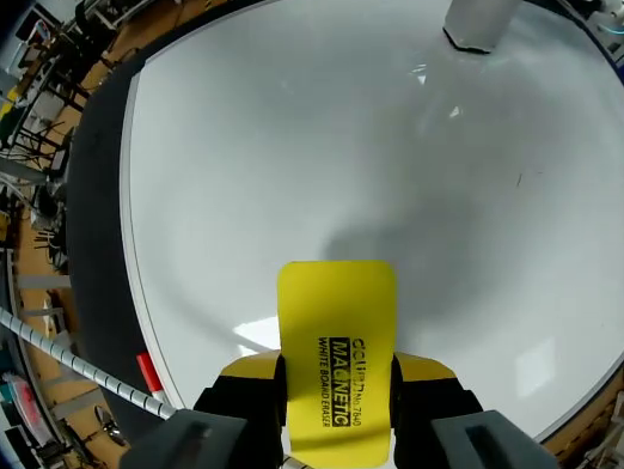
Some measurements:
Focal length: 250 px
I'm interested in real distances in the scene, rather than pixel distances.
### Please compute the straight-line distance between the point at 317,95 and the point at 442,280. A rough figure will do.
17cm

### Camera-to-point at 468,232 range? A rough figure will do.
15cm

### The point at 317,95 or the eraser located at 335,361, which one's closer?
The eraser located at 335,361

### Range to the point at 190,342? A rough figure will do.
17cm

### Is the point at 136,202 less than 30cm from the camera? Yes or no?
Yes

### Find the real distance, not the image one, between the eraser located at 335,361 and the point at 136,202. A rough figure will do.
22cm

